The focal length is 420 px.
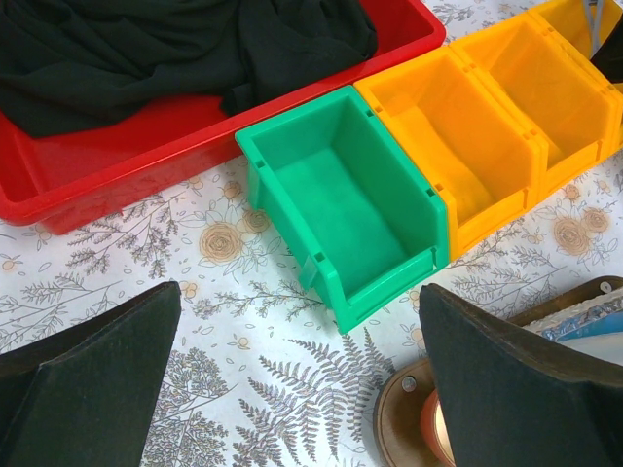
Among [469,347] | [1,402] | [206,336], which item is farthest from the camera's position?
[206,336]

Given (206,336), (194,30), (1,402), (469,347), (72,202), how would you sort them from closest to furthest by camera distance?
1. (1,402)
2. (469,347)
3. (72,202)
4. (206,336)
5. (194,30)

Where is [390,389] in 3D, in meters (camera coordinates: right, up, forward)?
(0.063, -0.124, 0.330)

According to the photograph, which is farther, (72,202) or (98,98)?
(98,98)

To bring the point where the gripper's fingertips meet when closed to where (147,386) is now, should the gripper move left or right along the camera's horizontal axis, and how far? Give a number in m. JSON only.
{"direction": "left", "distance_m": 0.043}

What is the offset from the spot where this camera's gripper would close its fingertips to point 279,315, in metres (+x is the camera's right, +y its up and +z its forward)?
(-0.024, -0.052, 0.218)

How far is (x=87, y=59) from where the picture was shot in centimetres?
37.7

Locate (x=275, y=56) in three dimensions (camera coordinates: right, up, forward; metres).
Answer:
(-0.034, 0.166, 0.394)

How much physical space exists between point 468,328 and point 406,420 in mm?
250

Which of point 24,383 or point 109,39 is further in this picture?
point 109,39

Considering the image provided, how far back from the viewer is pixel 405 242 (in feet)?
1.31

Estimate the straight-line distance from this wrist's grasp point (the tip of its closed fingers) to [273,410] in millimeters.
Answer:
225

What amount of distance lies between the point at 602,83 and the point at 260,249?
385 millimetres

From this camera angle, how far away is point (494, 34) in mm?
443

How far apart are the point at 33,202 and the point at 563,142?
0.53m

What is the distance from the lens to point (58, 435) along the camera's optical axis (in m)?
0.08

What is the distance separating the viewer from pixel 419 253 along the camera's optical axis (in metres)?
0.36

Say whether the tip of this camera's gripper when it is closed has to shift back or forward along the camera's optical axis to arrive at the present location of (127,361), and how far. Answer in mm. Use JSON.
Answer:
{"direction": "back", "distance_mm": 44}

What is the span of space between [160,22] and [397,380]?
0.38 m

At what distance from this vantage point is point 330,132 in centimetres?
41.0

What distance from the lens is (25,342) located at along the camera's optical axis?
0.33 metres

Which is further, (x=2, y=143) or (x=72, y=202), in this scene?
(x=2, y=143)

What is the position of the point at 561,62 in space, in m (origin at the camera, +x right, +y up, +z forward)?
(0.263, 0.180, 0.442)

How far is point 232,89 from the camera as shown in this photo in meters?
0.40

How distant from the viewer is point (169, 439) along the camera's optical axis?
0.32 metres

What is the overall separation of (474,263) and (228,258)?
0.788 ft

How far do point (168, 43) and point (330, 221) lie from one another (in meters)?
0.23
